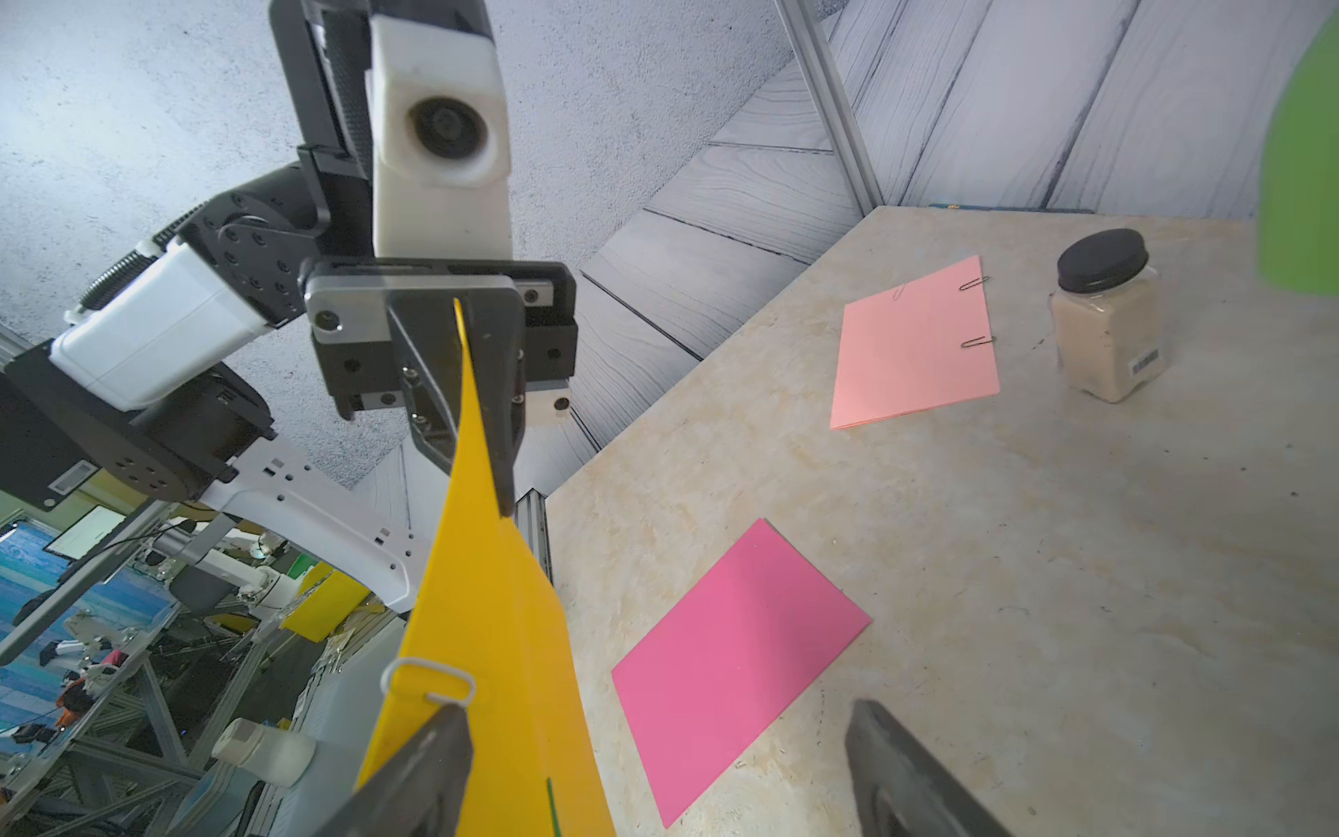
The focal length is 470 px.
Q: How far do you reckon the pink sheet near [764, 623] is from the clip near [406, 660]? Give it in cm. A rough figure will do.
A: Somewhere around 35 cm.
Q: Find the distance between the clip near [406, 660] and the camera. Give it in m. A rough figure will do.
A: That's 0.09 m.
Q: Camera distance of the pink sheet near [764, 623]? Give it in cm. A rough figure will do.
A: Depth: 39 cm.
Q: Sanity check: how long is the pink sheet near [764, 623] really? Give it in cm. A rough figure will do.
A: close to 20 cm
